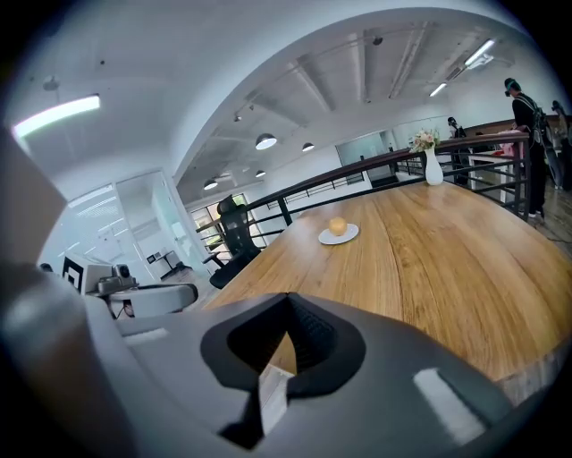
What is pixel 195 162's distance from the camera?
4117mm

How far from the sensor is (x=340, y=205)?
87.1 cm

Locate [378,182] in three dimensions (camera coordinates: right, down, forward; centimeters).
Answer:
(342.9, -164.6, 437.8)

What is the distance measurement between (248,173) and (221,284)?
232.40 inches

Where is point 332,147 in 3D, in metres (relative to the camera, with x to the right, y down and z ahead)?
(1.985, -3.530, 5.318)

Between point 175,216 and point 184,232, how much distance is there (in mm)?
380

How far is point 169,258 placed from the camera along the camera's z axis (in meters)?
3.909

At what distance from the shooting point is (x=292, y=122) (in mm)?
4407

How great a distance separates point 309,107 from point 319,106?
423 mm

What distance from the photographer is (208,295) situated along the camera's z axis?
6.598 ft

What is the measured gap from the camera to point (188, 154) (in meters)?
1.732

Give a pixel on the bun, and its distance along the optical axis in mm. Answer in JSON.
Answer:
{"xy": [336, 225], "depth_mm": 471}

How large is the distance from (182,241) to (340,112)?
697.6 cm

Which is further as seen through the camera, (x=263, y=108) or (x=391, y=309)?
(x=263, y=108)

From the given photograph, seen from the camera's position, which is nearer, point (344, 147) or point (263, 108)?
point (263, 108)

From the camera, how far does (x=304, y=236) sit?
2.052 feet

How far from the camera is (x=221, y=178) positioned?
5.377 metres

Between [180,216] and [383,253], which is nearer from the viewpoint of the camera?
[383,253]
